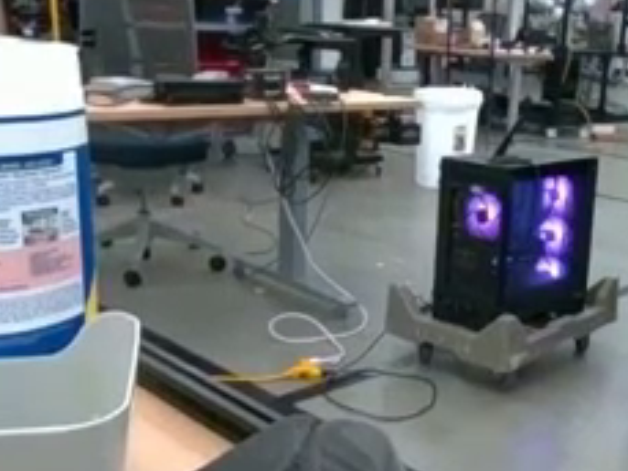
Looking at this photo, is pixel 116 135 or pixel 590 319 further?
pixel 116 135

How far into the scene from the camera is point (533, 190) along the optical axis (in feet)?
9.12

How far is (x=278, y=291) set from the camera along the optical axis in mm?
3449

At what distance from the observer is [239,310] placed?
128.21 inches

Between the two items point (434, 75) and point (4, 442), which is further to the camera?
point (434, 75)

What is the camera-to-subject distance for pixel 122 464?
0.37m

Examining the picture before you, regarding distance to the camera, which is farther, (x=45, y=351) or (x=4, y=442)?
(x=45, y=351)

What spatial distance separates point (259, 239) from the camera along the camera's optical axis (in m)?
3.93

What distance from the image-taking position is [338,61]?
3823 mm

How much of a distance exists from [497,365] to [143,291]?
4.653 feet

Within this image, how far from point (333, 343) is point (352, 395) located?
0.41 meters

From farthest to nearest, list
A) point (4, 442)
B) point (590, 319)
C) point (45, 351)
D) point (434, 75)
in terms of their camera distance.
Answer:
point (434, 75) → point (590, 319) → point (45, 351) → point (4, 442)

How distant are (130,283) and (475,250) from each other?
1.43 metres

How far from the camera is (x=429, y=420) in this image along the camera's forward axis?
244.3 cm

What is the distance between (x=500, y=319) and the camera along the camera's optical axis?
8.898 feet

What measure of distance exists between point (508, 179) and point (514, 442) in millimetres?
821

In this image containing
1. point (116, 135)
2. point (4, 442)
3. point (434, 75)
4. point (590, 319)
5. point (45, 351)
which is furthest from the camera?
point (434, 75)

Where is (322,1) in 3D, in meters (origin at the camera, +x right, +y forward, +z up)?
(0.066, 5.212, 1.333)

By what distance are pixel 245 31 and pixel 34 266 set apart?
325.7 cm

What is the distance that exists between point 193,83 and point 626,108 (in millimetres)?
2824

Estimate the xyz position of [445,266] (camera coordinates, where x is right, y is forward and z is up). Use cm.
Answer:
(43.6, 289.1, -10.5)

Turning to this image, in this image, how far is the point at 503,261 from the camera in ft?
8.98

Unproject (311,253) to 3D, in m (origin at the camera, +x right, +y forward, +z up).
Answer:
(0.000, 3.802, -0.079)
